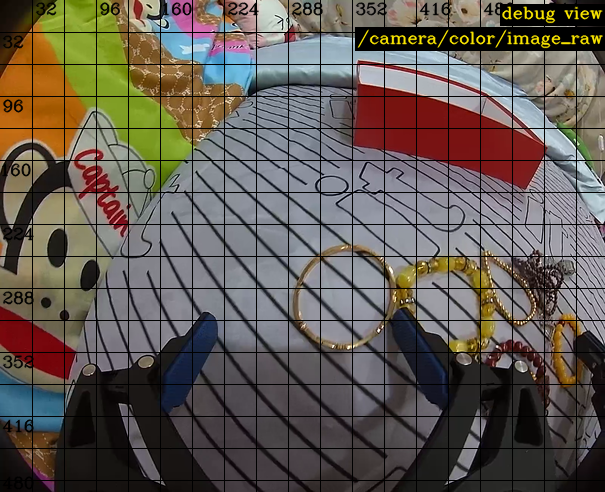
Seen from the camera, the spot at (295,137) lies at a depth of 221mm.
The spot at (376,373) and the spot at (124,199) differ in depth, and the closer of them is the spot at (376,373).
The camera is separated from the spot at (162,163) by 195mm.
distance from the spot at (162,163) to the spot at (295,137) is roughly 140mm
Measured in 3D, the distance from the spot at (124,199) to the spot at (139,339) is 125mm.
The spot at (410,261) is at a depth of 133mm.
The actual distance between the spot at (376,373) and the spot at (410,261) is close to 70mm.
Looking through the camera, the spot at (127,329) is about 108mm away.
